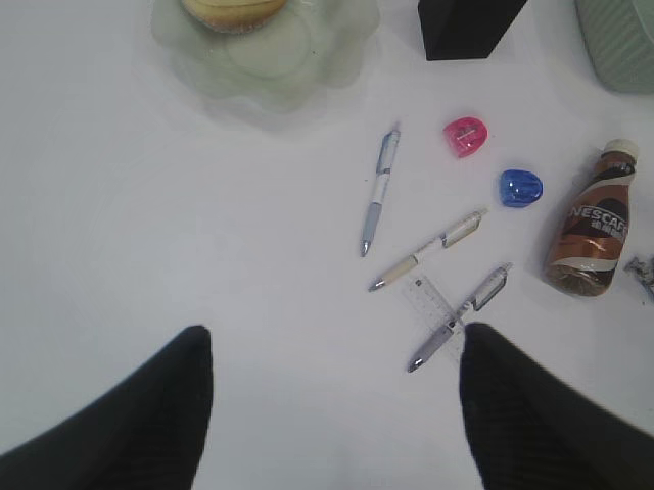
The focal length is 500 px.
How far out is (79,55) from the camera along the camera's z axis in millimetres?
510

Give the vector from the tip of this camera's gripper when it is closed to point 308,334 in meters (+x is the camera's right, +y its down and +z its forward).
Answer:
(-0.020, 0.066, 0.345)

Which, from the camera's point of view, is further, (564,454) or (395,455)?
(395,455)

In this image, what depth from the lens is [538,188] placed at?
506mm

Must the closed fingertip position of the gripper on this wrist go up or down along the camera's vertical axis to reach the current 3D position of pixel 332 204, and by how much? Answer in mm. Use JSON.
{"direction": "up", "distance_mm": 55}

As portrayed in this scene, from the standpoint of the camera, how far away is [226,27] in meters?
0.50

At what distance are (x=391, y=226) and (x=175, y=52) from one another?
0.868ft

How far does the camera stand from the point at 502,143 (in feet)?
1.76

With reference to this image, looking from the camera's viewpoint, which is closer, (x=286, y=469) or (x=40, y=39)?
(x=286, y=469)

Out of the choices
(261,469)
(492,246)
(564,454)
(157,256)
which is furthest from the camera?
(492,246)

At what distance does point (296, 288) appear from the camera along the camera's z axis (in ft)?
1.56

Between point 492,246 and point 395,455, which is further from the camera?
point 492,246

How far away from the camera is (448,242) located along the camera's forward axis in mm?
495

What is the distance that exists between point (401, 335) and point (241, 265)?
0.538 ft

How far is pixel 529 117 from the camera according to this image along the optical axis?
0.55m

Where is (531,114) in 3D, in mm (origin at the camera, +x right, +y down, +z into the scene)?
(222, -123, 549)

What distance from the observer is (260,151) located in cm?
50.6

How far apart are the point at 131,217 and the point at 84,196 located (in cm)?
4.8

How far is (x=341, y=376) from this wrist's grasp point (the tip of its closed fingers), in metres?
0.35

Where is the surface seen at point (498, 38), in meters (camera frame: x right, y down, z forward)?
(0.176, -0.197, 0.523)

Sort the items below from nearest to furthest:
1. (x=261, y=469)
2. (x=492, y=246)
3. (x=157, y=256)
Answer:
(x=261, y=469), (x=157, y=256), (x=492, y=246)

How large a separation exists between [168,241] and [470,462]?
34.1 cm

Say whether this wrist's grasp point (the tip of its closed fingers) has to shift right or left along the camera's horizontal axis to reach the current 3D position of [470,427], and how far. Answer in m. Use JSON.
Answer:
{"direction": "right", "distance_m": 0.030}

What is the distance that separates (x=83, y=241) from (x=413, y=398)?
335 millimetres

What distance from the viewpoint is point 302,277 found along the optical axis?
0.48 meters

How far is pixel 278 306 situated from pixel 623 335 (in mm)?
340

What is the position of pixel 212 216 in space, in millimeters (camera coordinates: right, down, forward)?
(-111, -11, 484)
